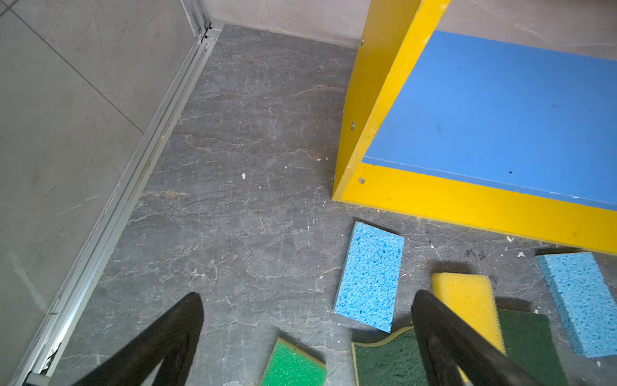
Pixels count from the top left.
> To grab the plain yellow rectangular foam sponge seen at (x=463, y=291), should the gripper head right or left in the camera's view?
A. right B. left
A.
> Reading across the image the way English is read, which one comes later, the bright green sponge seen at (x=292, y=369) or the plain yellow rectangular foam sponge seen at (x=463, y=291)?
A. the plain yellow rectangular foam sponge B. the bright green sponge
A.
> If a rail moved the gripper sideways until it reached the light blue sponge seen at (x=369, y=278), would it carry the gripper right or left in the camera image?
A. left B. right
B.
